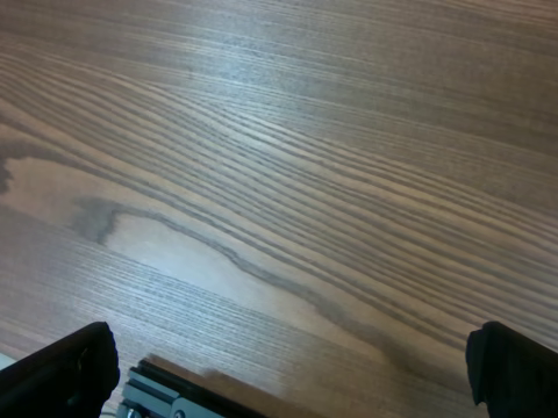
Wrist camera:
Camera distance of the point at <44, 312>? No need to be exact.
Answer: 36 cm
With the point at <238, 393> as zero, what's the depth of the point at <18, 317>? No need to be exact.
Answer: 5 cm
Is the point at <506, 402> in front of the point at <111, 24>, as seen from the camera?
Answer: yes
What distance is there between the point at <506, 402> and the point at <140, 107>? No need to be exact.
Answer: 33 cm
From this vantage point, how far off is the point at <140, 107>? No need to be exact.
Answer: 33 cm
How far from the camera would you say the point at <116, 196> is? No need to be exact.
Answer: 34 cm
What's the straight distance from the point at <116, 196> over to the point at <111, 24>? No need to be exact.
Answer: 15 cm
